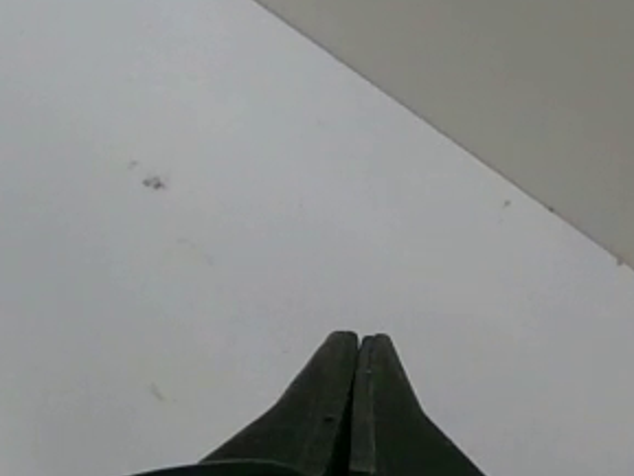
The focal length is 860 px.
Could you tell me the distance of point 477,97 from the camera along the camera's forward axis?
527mm

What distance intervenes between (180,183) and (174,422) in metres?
0.135

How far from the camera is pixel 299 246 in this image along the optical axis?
1.683ft

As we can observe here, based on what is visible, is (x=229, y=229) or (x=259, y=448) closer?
(x=259, y=448)

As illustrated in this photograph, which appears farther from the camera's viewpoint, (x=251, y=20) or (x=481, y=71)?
(x=251, y=20)

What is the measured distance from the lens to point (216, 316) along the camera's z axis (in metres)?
0.483

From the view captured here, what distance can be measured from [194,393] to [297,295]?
3.24 inches

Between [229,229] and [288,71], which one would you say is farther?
[288,71]

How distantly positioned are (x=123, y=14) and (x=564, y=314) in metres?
0.335

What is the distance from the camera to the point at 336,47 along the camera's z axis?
55.6 cm

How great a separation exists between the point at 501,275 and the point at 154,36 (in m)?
0.262

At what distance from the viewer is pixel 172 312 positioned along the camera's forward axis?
47.6cm

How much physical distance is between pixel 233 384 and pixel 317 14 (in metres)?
0.233

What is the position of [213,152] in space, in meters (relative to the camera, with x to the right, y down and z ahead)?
(-0.060, -0.050, 0.515)

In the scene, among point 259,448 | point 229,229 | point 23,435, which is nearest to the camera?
point 259,448

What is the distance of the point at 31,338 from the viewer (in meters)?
0.449

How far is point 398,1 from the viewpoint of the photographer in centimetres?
49.6

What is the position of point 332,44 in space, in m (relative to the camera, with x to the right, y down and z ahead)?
(0.010, -0.124, 0.556)

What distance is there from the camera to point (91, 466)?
43.8cm

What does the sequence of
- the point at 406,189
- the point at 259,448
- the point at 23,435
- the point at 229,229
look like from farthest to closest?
the point at 406,189, the point at 229,229, the point at 23,435, the point at 259,448

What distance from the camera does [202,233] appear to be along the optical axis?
1.631 feet

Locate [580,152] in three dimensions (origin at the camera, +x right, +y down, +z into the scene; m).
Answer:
(0.162, -0.053, 0.520)

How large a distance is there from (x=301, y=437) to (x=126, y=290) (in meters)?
0.390
